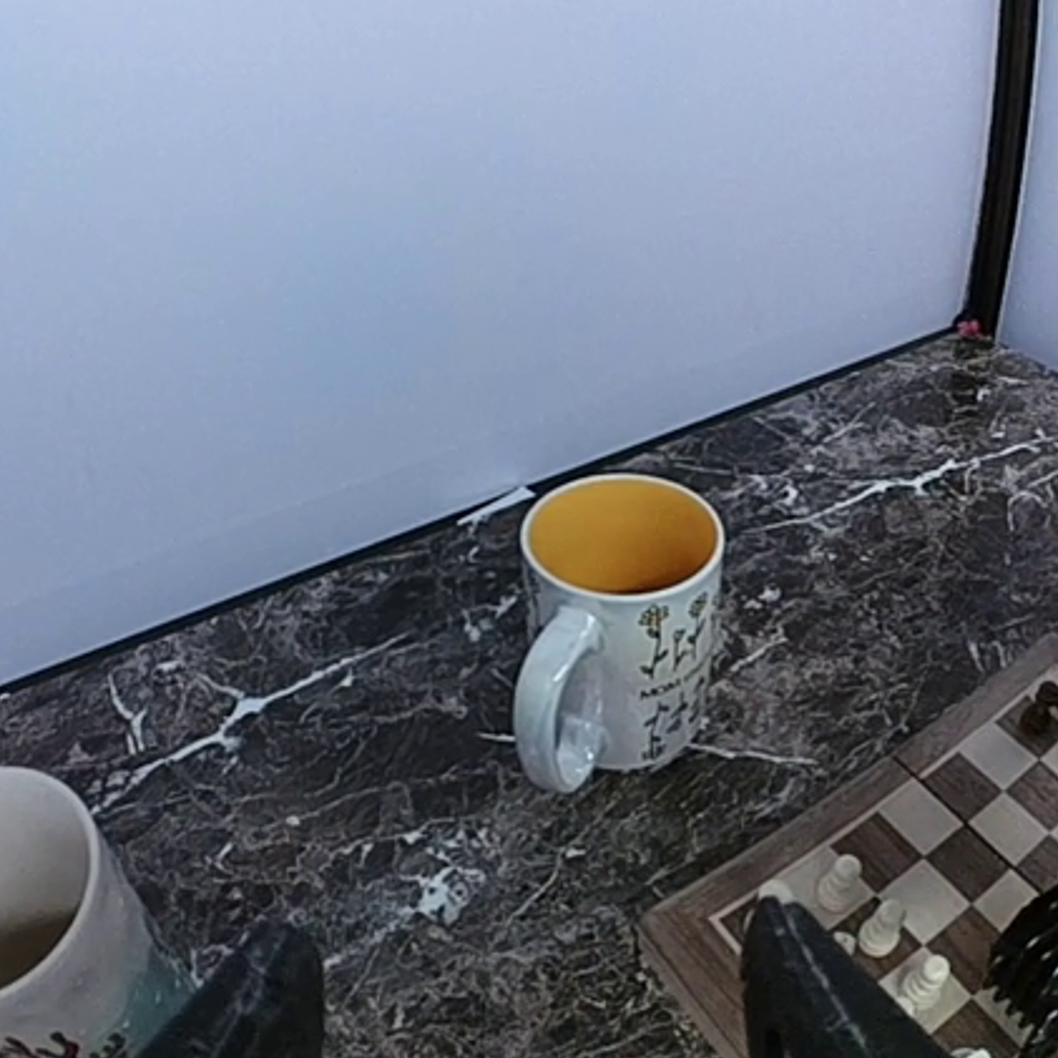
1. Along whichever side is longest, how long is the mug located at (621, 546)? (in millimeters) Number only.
137
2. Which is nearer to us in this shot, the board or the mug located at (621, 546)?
board
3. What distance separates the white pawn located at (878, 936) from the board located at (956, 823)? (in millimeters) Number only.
76
